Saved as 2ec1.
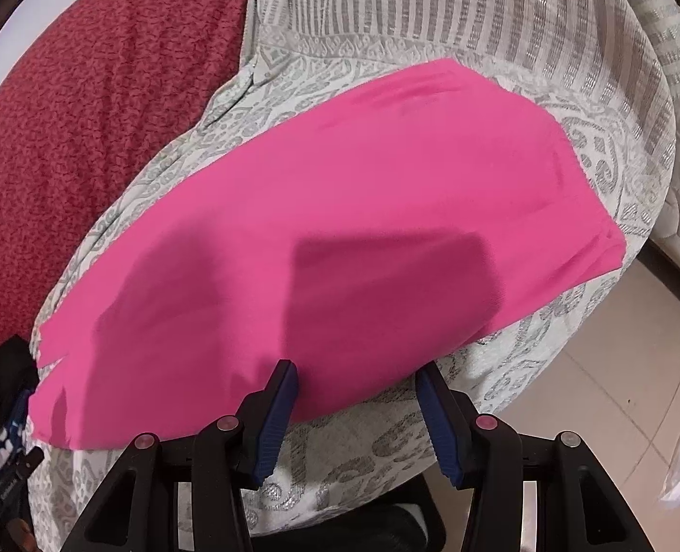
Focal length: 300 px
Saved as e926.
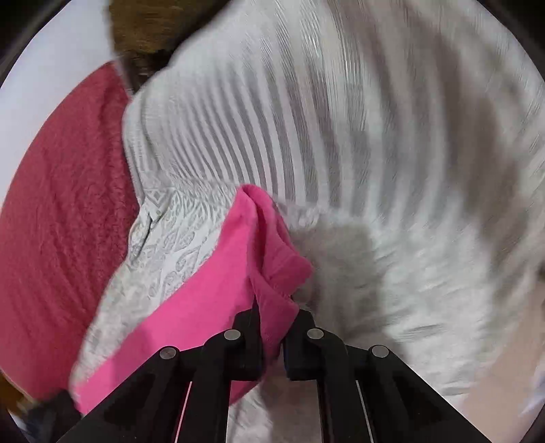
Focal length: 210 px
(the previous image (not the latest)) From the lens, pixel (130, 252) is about 11.1 inches away.
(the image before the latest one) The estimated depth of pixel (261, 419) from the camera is 3.1 inches.
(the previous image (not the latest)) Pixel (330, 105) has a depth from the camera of 10.2 inches.
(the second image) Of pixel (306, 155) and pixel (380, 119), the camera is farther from pixel (306, 155).
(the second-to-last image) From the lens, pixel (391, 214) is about 5.7 inches away.
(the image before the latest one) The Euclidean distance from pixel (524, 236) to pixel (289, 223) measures 5.0 inches.
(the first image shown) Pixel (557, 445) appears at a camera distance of 2.2 inches.
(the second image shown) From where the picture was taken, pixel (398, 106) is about 3.0 inches away.
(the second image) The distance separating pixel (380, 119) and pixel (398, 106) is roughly 0.6 inches.
